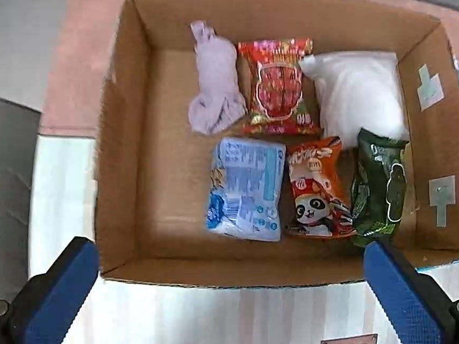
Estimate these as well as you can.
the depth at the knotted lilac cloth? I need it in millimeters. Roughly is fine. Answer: roughly 313 millimetres
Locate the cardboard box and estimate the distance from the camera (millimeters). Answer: <125, 155>, 287 millimetres
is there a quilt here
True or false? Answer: false
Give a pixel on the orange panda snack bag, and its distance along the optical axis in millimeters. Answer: <315, 189>, 287 millimetres
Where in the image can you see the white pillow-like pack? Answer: <358, 96>
